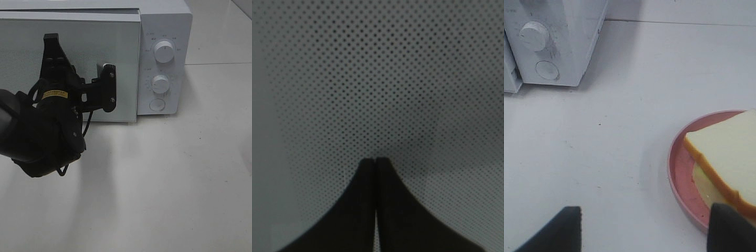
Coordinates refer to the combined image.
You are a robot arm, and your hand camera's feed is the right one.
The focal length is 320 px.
Is the tool tip left of the round pink plate at (x=679, y=175)? Yes or no?
Answer:
Yes.
What is the current distance between the fingertips and the sandwich at (x=748, y=163) (inches)?
Answer:
10.8
What advance is still needed to bring the fingertips level with the round pink plate at (x=679, y=175) (inches)?
Answer:
10.6
